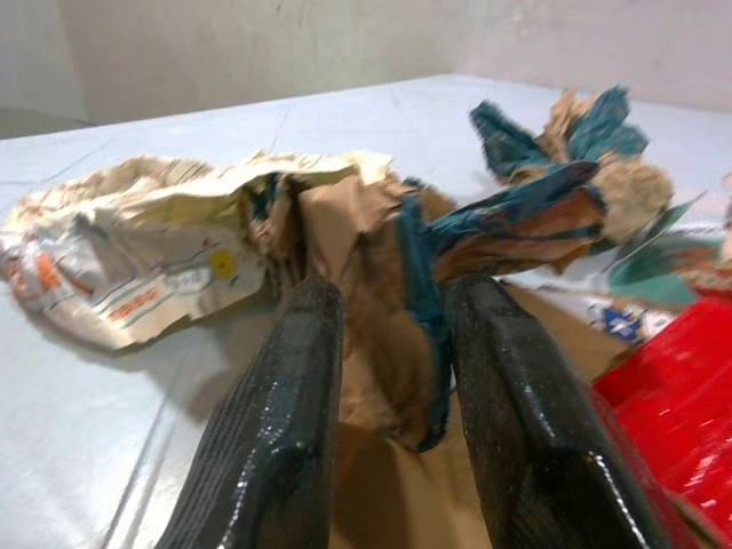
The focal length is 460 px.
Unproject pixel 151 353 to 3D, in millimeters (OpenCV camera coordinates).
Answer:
(-67, 26, 144)

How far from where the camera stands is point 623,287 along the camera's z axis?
0.197 meters

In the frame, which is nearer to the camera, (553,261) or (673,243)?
(553,261)

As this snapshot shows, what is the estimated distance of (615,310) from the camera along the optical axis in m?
0.166

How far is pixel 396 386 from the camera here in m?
0.111

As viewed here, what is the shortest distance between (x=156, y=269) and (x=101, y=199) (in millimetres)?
34

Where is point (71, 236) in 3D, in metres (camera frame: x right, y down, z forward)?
(-0.099, -0.011, 0.156)

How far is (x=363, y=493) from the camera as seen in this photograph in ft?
0.325

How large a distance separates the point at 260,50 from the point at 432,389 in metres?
1.017

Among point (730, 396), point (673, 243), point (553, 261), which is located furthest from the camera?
point (673, 243)

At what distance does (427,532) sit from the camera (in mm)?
93

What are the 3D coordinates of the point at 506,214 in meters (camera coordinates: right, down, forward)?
(0.036, -0.014, 0.120)

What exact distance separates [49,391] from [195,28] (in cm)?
114.0

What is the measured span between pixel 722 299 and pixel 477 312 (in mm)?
163

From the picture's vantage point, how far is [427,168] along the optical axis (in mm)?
315

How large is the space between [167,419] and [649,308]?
0.168 m

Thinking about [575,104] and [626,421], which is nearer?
[626,421]

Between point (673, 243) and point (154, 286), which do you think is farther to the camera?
point (673, 243)

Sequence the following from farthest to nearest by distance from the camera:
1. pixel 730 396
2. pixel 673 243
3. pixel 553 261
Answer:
pixel 673 243
pixel 553 261
pixel 730 396

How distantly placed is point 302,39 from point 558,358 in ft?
3.171

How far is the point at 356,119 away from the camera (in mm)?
431

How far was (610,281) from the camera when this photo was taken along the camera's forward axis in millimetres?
201

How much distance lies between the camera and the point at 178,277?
15.1 centimetres
